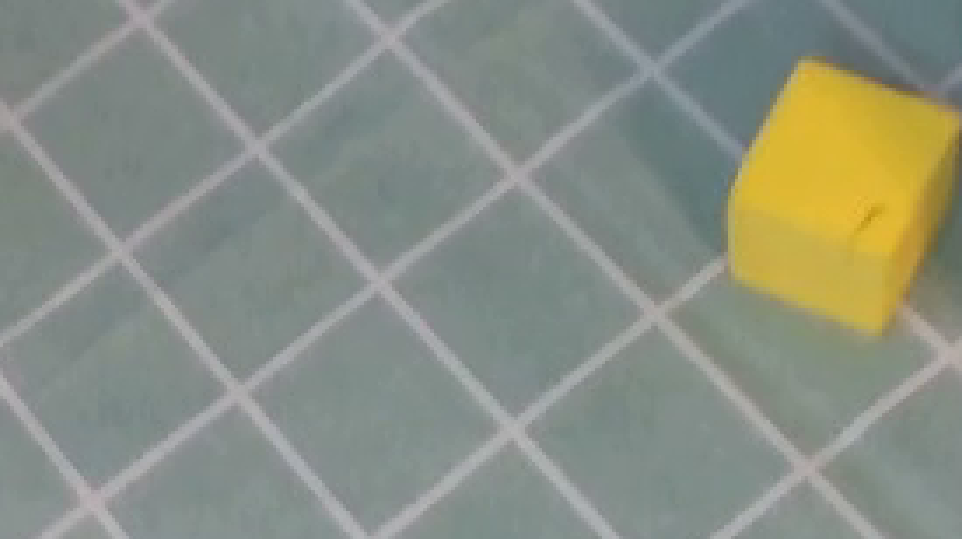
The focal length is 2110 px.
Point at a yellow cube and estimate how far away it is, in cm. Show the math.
Pixel: (841, 190)
Opposite edges: (797, 306), (880, 90)
Size in pixels = √((880 − 797)² + (306 − 90)²) = 231 px
Real size ≈ 5.0 cm
Distance = focal length × real size / size in pixels = 2110 × 5.0 / 231 = 45.7 cm
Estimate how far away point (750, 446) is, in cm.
46.3
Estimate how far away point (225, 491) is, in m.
0.480
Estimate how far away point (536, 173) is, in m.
0.496
